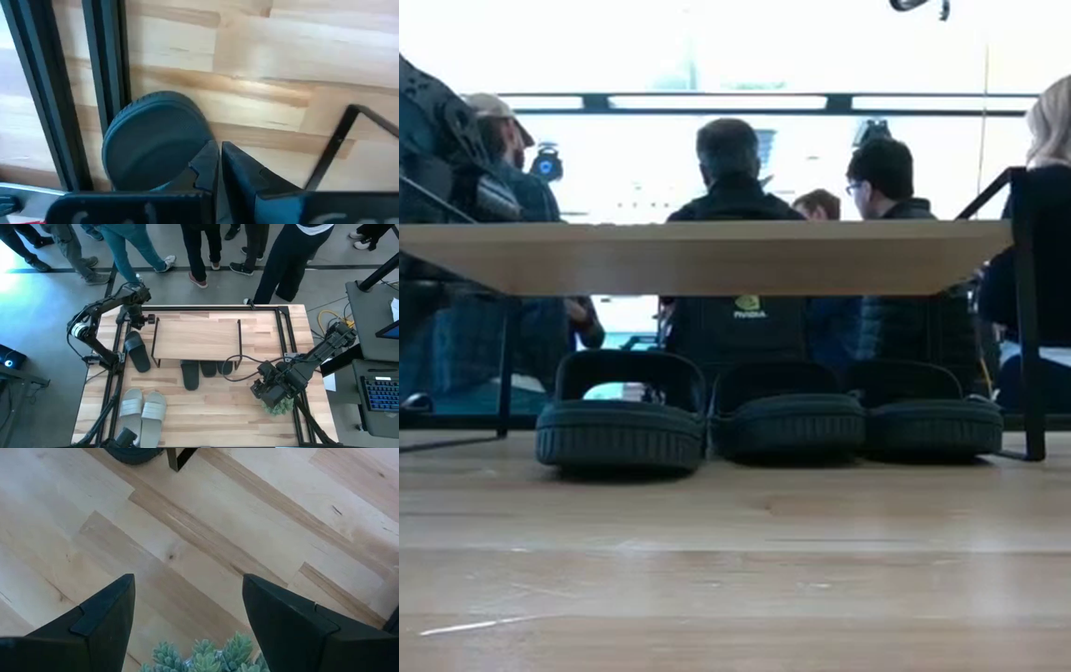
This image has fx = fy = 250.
What is the lateral distance, with direction, from the gripper tips to the small green plant @ (207, 660) in millimetres?
10 millimeters right.
Up-down offset from the TCP line to the small green plant @ (207, 660), per the wrist camera?
1. 60 millimeters down
2. 60 millimeters up
1
Is the small green plant @ (207, 660) beyond where the jaws end up after a 30 millimeters advance along their pointing direction?
1. No
2. Yes
1
